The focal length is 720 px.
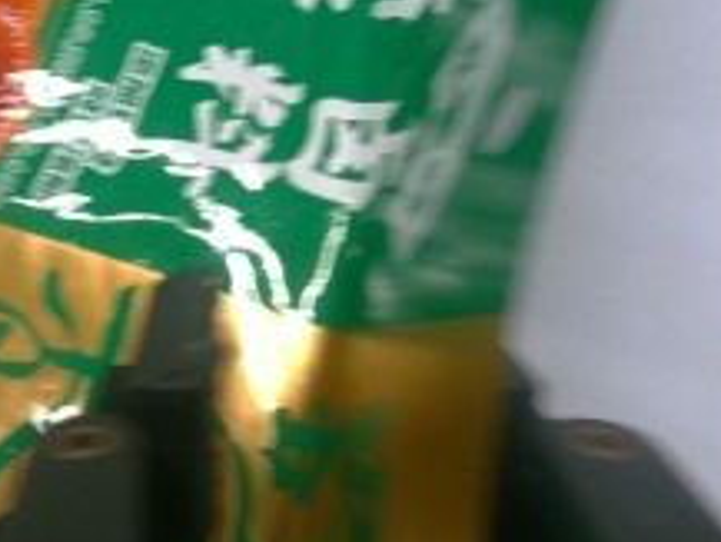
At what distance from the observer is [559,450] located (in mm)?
73

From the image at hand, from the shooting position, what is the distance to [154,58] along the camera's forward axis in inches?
5.24

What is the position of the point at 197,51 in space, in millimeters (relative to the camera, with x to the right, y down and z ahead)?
(-31, -41, 133)

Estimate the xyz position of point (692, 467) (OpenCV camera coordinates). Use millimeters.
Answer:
(46, 28, 111)

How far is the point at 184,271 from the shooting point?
0.119 metres

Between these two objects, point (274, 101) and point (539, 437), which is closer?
point (539, 437)

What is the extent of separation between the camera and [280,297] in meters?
0.117

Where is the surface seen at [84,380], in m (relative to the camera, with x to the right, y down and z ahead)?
(-0.046, 0.019, 0.116)

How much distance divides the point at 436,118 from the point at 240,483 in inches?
2.39

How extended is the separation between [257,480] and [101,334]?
0.122 feet

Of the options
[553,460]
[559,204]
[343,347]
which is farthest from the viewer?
[559,204]

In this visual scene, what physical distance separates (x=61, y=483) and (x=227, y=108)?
0.083 meters

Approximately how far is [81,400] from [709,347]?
9.8 centimetres

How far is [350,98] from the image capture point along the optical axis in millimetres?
127

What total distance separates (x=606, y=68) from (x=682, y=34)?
0.013 m

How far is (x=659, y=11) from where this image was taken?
13.6 centimetres

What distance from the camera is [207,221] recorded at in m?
0.121

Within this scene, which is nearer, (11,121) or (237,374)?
(237,374)

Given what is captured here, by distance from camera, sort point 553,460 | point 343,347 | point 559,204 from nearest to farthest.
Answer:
point 553,460, point 343,347, point 559,204

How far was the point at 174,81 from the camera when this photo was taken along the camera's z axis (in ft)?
0.430

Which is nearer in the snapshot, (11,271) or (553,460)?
(553,460)

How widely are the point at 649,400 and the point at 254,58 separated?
0.282 feet

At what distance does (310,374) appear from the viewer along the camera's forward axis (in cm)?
11.0
